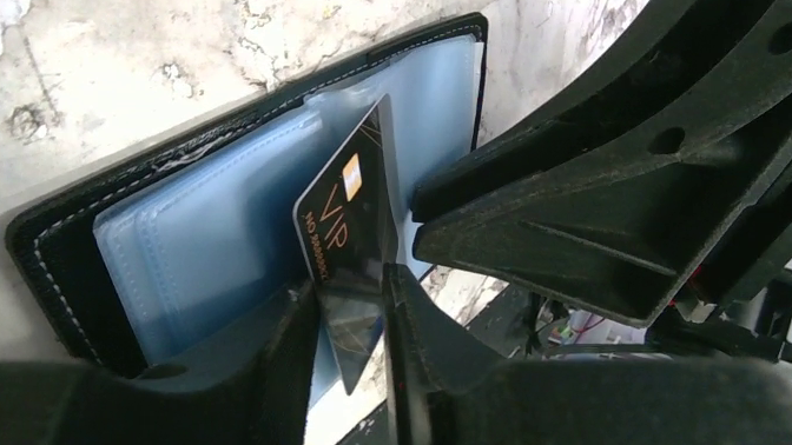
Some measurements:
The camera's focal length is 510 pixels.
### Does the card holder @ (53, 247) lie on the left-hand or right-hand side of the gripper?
left

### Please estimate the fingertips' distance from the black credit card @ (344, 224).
1.9 centimeters

